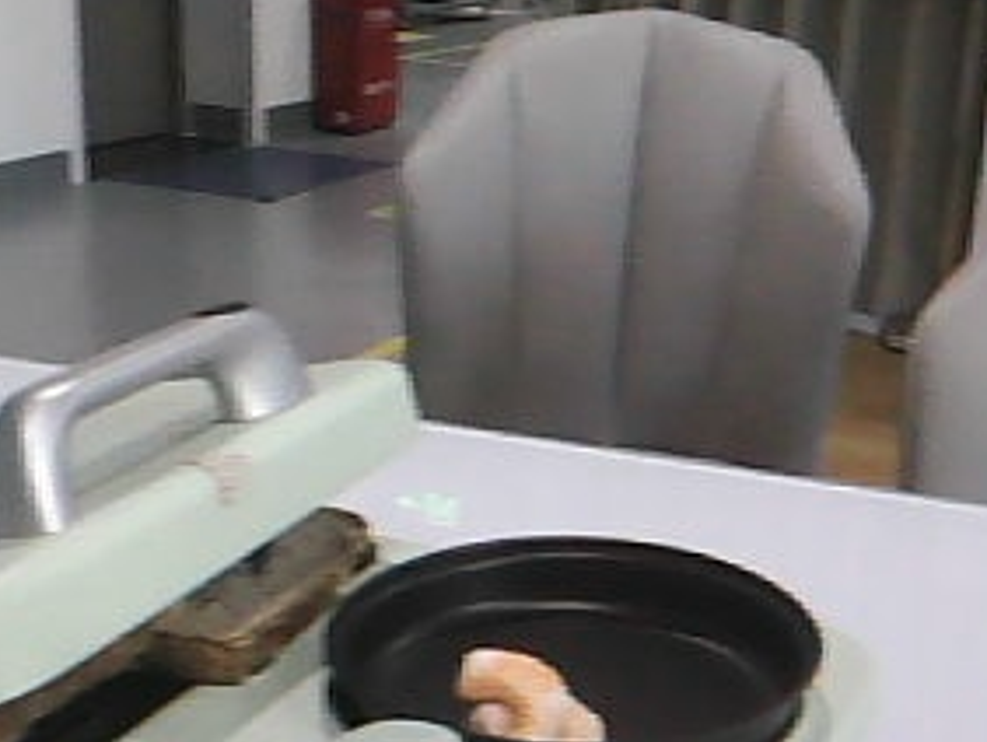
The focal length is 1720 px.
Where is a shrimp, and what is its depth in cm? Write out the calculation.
Position in the image: (516, 698)
Edges: (456, 691), (575, 699)
Apparent span = √((575 − 456)² + (699 − 691)²) = 119 px
True span ≈ 3.7 cm
Distance from the camera = focal length × true span / apparent span = 1720 × 3.7 / 119 = 53.5 cm
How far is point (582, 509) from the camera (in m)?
0.896
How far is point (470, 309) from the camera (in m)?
1.796
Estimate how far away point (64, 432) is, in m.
0.484
